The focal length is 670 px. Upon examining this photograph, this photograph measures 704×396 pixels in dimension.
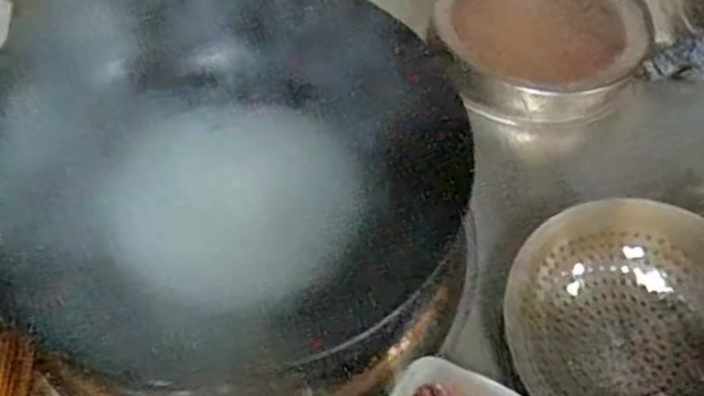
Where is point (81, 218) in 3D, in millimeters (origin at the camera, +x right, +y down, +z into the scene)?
(-259, 19, 624)

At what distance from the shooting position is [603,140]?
928 millimetres

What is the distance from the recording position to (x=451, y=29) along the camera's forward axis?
93.1cm

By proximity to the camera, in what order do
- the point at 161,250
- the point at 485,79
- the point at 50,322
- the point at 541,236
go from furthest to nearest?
the point at 485,79 > the point at 541,236 > the point at 161,250 > the point at 50,322

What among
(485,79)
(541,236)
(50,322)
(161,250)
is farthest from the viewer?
(485,79)

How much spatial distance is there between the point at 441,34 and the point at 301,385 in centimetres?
53.6

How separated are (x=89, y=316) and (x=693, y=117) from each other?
806 mm

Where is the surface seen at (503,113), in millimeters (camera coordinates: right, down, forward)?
(199, -112, 895)

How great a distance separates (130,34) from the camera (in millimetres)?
679

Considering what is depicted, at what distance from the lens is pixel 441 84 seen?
665mm

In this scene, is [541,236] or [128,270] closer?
[128,270]

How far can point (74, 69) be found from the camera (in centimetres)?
65.6

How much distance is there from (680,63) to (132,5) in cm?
72.0

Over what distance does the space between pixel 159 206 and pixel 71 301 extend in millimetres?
124

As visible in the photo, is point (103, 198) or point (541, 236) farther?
point (541, 236)

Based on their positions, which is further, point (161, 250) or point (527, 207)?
point (527, 207)

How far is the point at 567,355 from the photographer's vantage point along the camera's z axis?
71.6 centimetres

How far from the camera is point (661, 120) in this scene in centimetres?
93.6

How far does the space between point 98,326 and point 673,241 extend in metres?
0.59

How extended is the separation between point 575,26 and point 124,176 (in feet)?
2.17

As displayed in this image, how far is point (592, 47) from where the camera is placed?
0.93m

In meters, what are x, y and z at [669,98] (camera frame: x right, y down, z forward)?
(0.433, -0.137, 0.935)

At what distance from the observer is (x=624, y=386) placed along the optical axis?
70.2cm
